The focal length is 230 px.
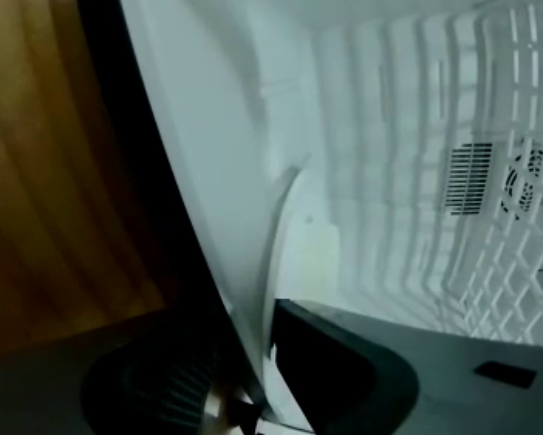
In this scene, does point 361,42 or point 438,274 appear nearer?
point 361,42

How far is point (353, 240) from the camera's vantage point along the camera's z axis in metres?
0.314

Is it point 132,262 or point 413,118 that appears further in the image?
point 413,118

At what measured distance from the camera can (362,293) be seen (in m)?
0.352

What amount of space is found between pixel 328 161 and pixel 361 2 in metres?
0.166

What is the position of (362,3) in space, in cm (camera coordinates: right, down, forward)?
(8.8, -18.6, 15.4)

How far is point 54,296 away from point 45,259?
0.016 m

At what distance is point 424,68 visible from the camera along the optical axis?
0.579ft

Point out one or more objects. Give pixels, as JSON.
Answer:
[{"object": "thin white upright strip", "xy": [282, 246]}]

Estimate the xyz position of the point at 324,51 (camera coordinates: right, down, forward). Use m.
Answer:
(0.054, -0.157, 0.191)

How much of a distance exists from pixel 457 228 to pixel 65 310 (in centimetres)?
36.7

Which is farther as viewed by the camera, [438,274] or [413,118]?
[438,274]

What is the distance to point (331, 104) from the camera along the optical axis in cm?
22.2

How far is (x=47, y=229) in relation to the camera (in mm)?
65

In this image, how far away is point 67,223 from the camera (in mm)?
72

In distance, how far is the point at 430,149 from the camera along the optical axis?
0.219 metres

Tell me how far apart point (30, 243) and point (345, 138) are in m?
0.264

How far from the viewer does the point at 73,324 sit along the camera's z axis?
2.99 inches
